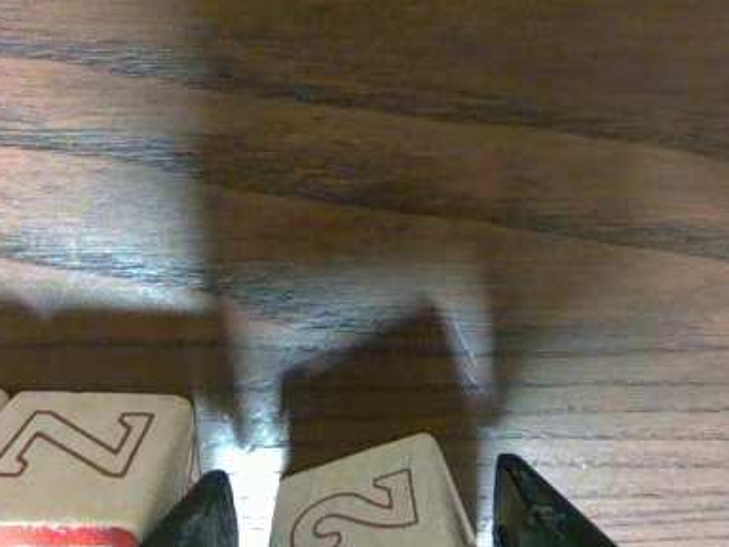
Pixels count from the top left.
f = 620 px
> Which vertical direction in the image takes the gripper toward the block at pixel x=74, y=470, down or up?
up
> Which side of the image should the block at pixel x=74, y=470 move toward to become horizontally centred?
right
